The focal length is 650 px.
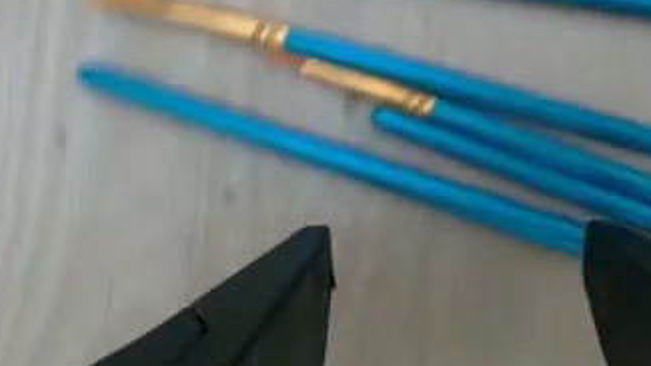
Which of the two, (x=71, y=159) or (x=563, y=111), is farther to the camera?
(x=71, y=159)

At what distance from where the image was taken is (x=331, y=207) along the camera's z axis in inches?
5.07

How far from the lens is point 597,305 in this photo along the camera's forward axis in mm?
98

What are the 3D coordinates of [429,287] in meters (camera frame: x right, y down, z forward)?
(0.020, 0.020, 0.125)

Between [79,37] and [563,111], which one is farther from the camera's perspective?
[79,37]

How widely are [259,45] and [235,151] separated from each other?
0.072 feet

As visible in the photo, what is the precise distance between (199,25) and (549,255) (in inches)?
3.28

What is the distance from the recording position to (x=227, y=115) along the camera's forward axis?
0.13 meters

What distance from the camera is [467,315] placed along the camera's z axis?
0.12 metres

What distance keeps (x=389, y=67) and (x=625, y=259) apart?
5.7 centimetres

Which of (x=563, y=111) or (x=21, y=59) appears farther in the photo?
(x=21, y=59)

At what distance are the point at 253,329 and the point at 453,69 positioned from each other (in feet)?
0.23

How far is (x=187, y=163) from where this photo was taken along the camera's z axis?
5.30 inches

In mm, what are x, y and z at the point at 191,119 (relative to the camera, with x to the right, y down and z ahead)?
(-26, -13, 132)

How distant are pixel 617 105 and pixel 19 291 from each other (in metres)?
0.13

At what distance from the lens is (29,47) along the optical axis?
0.464 ft

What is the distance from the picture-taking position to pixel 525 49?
0.397ft

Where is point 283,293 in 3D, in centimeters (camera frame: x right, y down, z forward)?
(-0.5, 1.3, 8.1)

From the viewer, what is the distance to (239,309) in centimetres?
7.7

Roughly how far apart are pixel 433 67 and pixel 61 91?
3.06 inches

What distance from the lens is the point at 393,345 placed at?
12.7 cm
